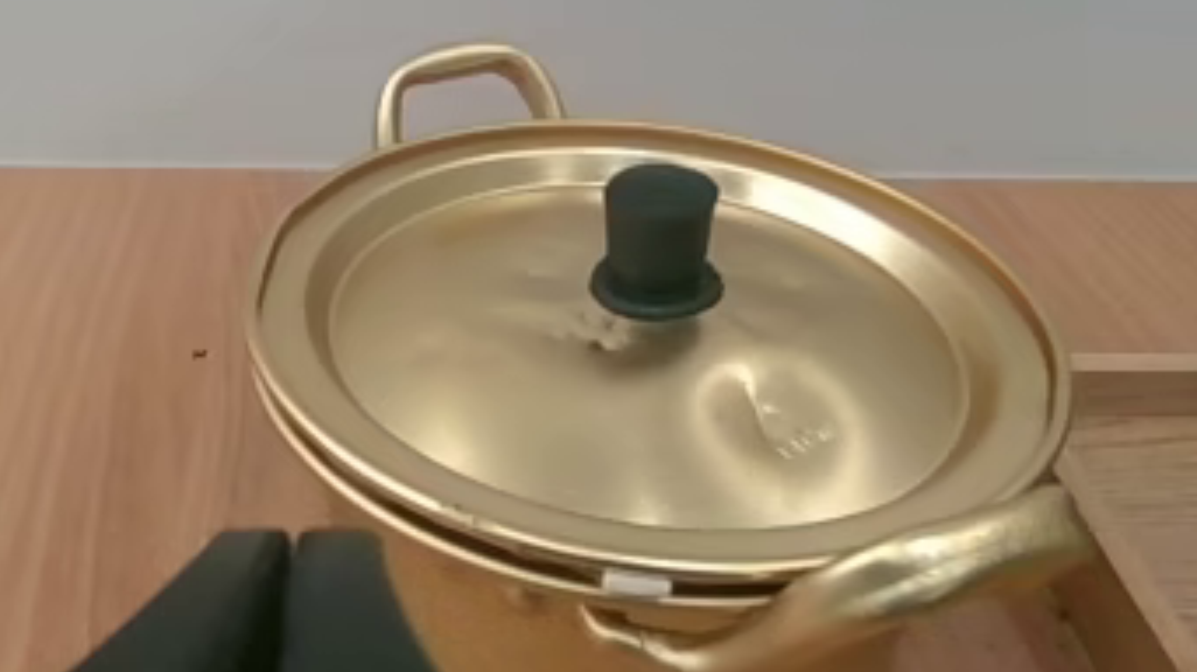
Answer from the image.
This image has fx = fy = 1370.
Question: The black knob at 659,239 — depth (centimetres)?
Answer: ~27.3 cm

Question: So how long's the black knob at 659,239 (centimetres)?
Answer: ~3.3 cm

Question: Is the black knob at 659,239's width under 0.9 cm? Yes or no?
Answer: No

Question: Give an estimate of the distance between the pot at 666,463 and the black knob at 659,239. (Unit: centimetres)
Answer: ~4.8 cm

